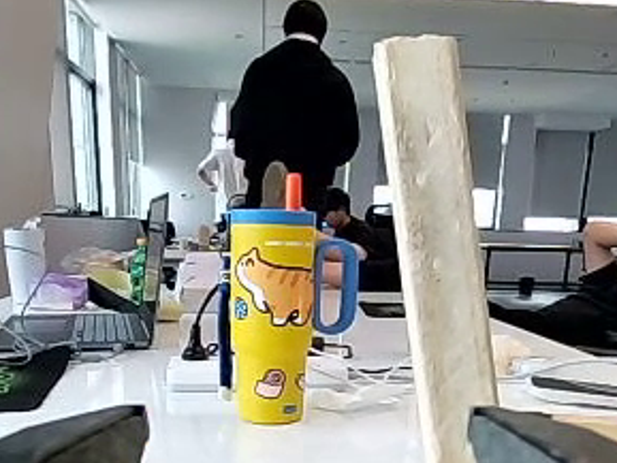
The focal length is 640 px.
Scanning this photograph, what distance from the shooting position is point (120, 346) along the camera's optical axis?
0.970 m

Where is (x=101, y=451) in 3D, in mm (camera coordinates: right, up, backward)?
(-27, -28, -79)

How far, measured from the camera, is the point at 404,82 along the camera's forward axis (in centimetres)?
16.5

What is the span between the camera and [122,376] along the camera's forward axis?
31.19 inches

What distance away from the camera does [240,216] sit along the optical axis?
62.8cm

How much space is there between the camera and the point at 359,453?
1.738 ft

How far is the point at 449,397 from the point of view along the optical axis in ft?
0.505

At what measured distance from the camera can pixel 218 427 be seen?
0.590 meters

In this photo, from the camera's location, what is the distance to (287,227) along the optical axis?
2.005ft

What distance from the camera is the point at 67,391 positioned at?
70.7cm

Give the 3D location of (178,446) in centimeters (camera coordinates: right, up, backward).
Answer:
(-11.2, -18.3, -52.8)
